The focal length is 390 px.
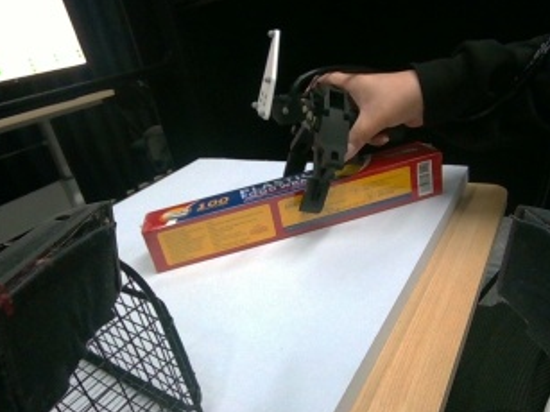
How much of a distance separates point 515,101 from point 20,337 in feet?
1.387

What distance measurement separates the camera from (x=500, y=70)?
0.360 meters

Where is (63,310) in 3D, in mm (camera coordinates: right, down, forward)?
(-38, 19, 69)

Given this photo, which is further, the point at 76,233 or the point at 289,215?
the point at 289,215

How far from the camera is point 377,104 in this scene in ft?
1.219

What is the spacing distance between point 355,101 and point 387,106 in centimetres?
3.7

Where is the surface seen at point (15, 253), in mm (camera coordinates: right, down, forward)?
(-44, 8, 65)

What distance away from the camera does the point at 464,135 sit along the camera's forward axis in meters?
0.396

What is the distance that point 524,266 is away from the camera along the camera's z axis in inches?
3.31

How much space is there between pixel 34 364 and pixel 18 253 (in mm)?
19

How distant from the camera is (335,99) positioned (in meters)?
0.384

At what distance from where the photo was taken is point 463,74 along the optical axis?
1.199 feet

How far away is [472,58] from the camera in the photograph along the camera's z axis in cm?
36.5

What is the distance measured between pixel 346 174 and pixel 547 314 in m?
0.344

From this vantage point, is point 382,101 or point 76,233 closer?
point 76,233

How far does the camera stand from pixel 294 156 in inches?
18.71

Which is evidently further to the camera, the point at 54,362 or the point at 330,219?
the point at 330,219
